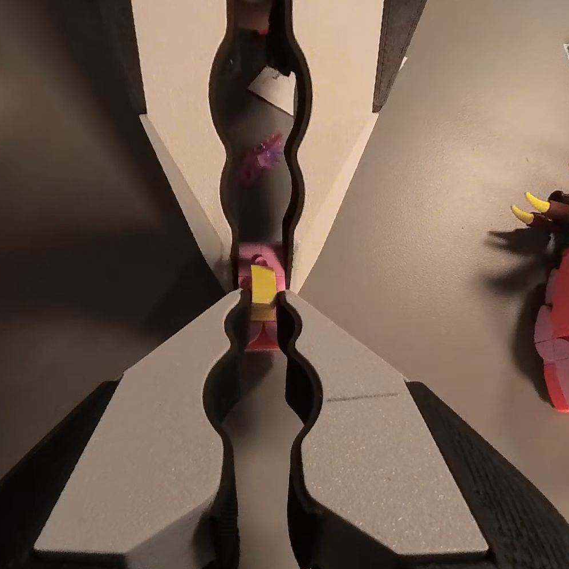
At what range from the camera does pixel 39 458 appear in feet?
0.243

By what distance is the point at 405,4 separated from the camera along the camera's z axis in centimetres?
13.4

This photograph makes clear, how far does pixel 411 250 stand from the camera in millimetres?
190

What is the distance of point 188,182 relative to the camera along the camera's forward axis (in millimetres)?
142

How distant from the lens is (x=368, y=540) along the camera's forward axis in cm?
6.2

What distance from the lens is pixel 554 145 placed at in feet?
0.707
